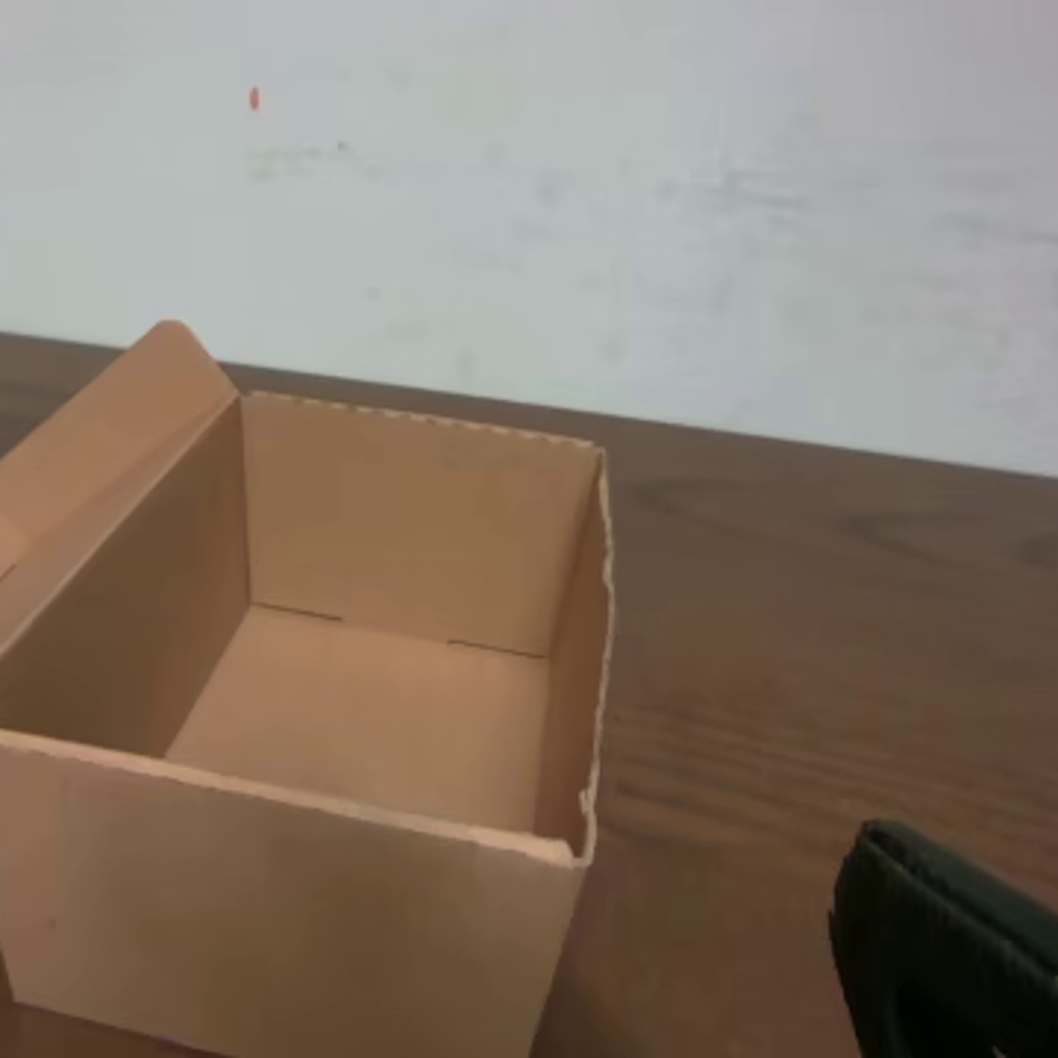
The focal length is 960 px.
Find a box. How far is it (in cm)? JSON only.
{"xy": [230, 630], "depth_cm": 39.5}
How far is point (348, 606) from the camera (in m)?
0.41
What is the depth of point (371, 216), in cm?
58.1
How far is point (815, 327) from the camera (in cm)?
56.4
